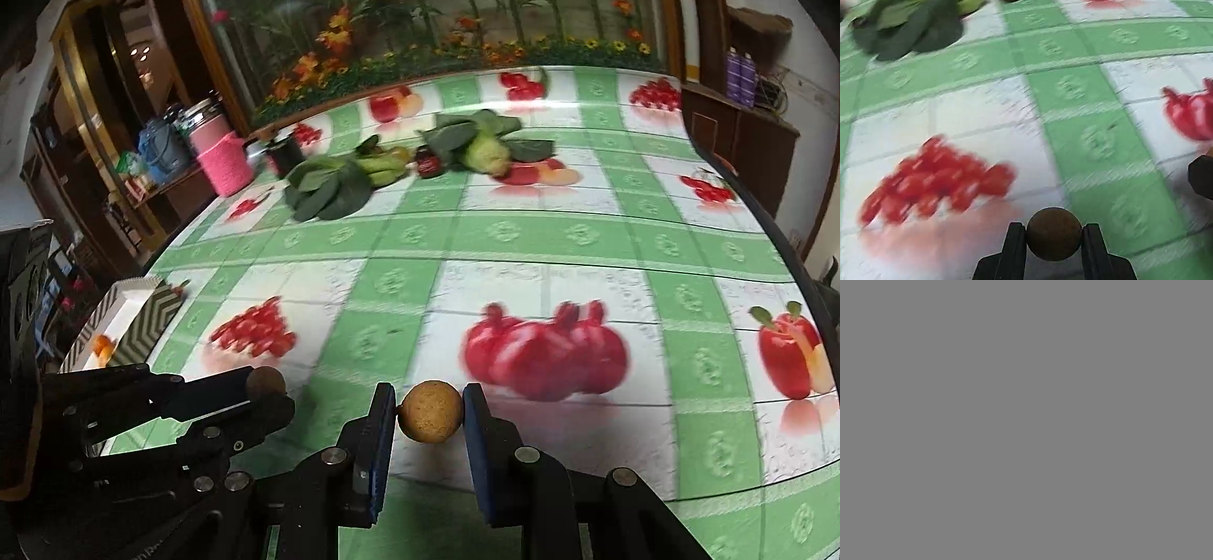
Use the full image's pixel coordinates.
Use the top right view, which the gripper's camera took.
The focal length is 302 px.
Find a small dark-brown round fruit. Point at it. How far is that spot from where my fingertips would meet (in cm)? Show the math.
Where the fingertips would meet: pixel (1051, 240), depth ~ 13.1 cm
Small dark-brown round fruit: pixel (1055, 241), depth ~ 11.3 cm
Forward = object depth - fingertip depth = 11.3 - 13.1 = -1.8 cm
Right of the fingertips ~ 0.1 cm
Down from the fingertips ~ -0.4 cm
Distance = sqrt(forward**2 + right**2 + down**2) = sqrt((-1.8)**2 + 0.1**2 + (-0.4)**2) = 1.8 cm
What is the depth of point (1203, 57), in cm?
23.1
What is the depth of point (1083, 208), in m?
0.15
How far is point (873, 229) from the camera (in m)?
0.15
